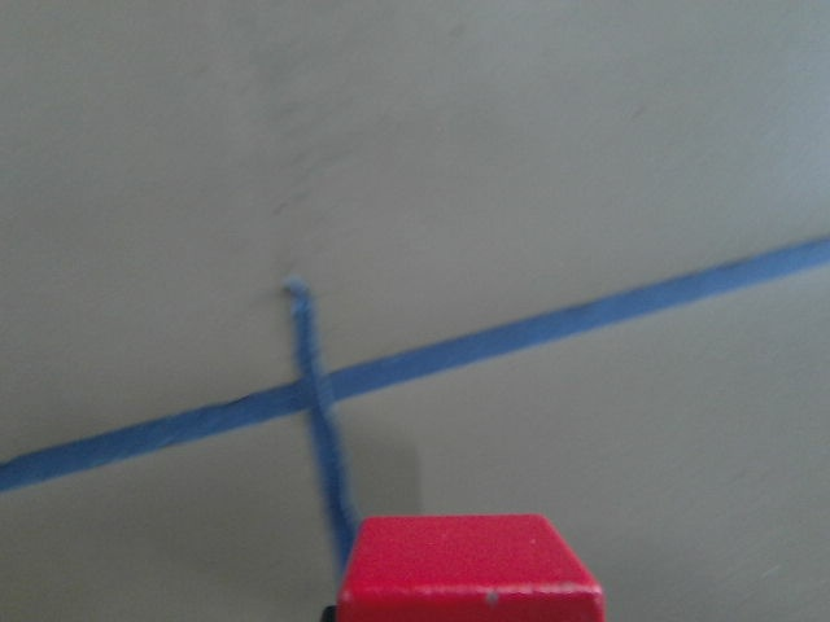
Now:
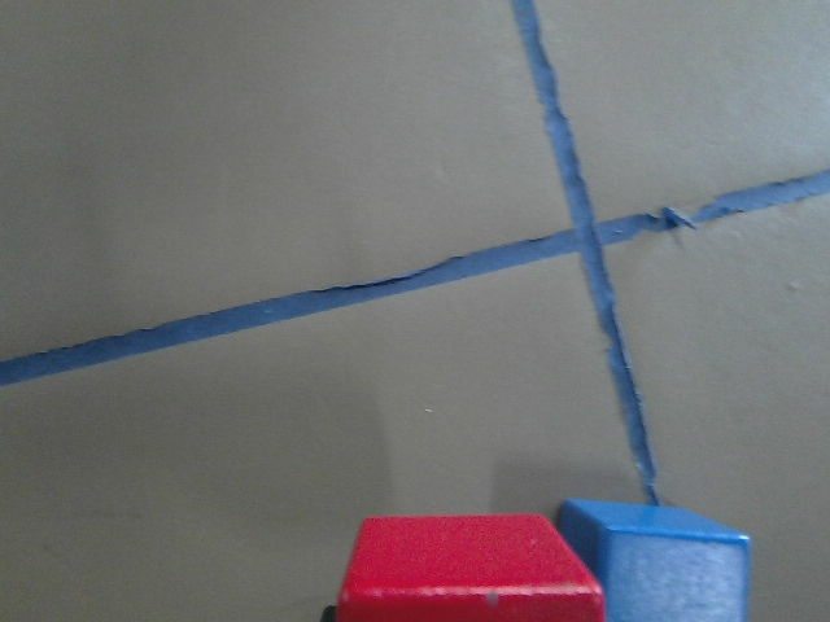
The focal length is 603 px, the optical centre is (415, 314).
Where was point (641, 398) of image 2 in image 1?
out of view
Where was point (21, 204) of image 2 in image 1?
[739, 90]
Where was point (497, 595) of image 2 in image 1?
moved
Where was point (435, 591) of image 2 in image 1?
moved
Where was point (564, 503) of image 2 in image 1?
out of view
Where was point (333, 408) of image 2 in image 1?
out of view
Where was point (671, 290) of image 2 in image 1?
out of view
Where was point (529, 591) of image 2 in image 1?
moved
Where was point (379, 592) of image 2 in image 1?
moved
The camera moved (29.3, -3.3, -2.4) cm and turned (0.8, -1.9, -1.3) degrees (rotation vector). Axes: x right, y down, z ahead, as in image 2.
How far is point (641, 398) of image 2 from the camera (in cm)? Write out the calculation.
Match in image 1: out of view, so can't triangulate
Estimated depth ≈ 24.6 cm
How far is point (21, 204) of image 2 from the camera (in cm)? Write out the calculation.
Match in image 1: (739, 90)
Lens distortion: small
Without the rotation = (739, 90) rotated by (-0.8, 1.9, 1.3) degrees = (769, 103)
Disparity in x = 769 − 21 = 748 px
Pixels from centre = 769 − 415 = 354 px
Depth = (focal length × move right − pixels from centre × move ahead) ÷ disparity = (603 × 29.3 − 354 × (-2.4)) ÷ 748 = (17667.9 − (-849.6)) ÷ 748 = 18517.5 ÷ 748 = 24.8 cm
